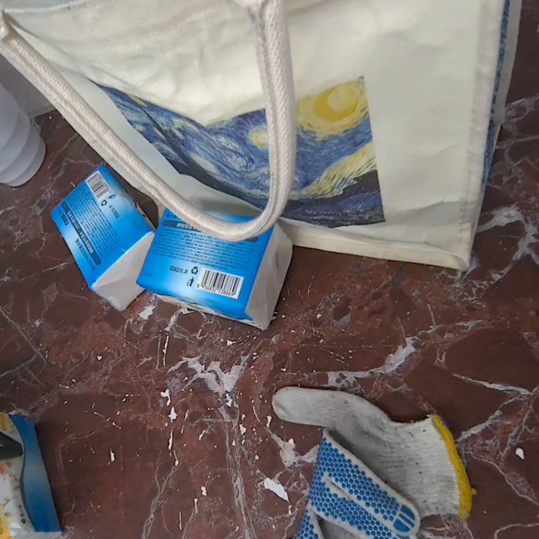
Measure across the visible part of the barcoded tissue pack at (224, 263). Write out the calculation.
Real size ≈ 14.0 cm
Opposite edges: (153, 242), (283, 281)
Size in pixels = √((283 - 153)² + (281 - 242)²) = 136 px
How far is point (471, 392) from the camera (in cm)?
35.4
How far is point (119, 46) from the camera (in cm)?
21.1
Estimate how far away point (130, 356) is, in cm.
49.2
